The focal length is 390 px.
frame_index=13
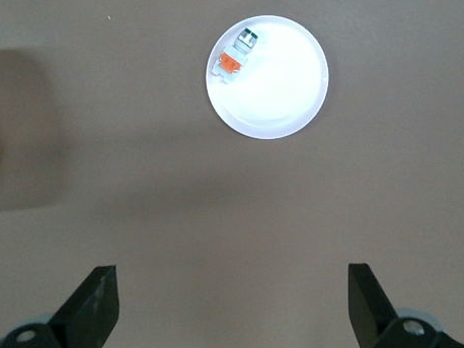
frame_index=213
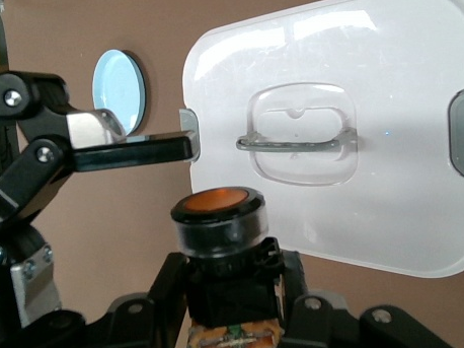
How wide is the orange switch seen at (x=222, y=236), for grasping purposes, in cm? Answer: About 3.1 centimeters.
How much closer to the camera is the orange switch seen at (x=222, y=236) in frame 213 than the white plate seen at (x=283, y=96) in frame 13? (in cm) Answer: 47.4 centimeters.
